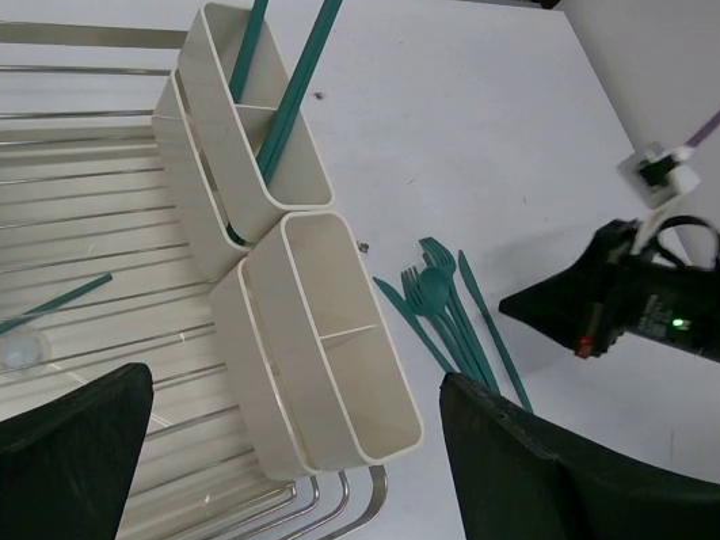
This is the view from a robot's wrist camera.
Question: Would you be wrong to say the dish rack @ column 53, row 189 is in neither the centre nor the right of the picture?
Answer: no

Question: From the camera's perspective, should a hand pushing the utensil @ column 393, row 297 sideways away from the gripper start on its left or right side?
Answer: left

